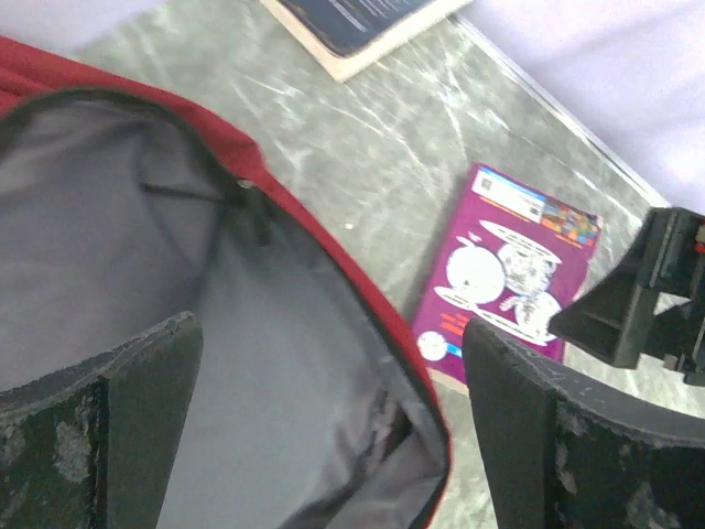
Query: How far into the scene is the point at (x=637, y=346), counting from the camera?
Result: 290 mm.
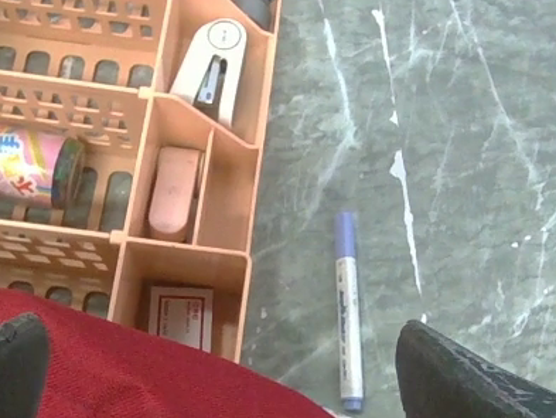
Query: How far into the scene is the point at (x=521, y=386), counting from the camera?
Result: 100 mm.
